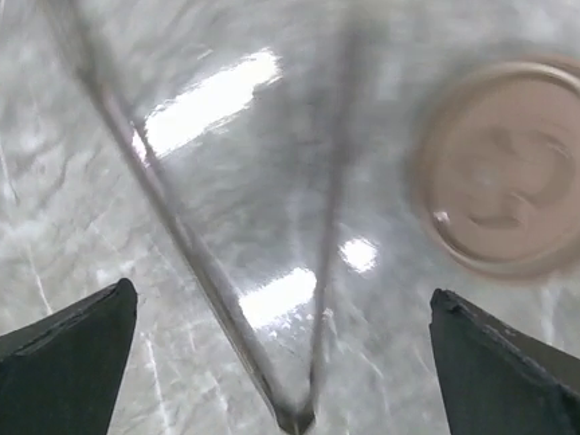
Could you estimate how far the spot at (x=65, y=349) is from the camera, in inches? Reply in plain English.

From the lens, the spot at (x=65, y=349) is about 4.2 in away.

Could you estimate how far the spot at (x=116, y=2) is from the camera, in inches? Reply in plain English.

From the lens, the spot at (x=116, y=2) is about 10.1 in away.

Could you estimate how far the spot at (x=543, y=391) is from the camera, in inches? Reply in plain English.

From the lens, the spot at (x=543, y=391) is about 3.1 in away.

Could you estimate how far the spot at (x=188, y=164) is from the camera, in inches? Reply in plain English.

From the lens, the spot at (x=188, y=164) is about 10.8 in away.

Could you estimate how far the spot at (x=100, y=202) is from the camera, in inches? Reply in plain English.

From the lens, the spot at (x=100, y=202) is about 10.9 in away.

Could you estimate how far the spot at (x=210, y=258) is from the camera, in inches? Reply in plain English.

From the lens, the spot at (x=210, y=258) is about 11.3 in away.

